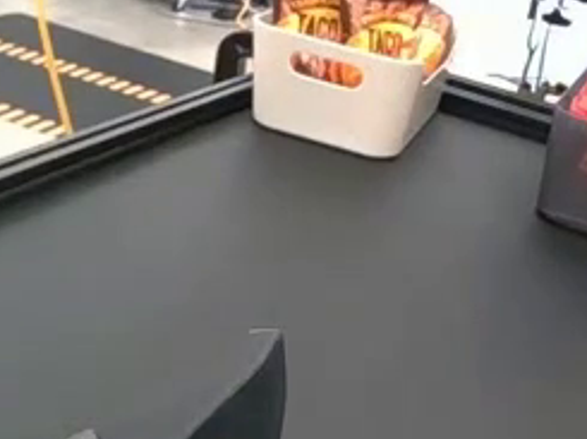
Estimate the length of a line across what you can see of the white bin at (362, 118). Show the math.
True size ~ 7.1 cm
Edge pixels: (328, 145), (350, 49)
Size in pixels = sqrt((350 - 328)**2 + (145 - 49)**2) = 98 px
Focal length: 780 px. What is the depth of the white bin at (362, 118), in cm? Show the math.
Distance = focal length * true size / size in pixels = 780 * 7.1 / 98 = 56.5 cm
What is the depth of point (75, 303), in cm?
36.5
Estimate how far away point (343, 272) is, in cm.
43.4
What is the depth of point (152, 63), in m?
3.175
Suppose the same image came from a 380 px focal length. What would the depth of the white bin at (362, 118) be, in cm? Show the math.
Distance = focal length * true size / size in pixels = 380 * 7.1 / 98 = 27.5 cm
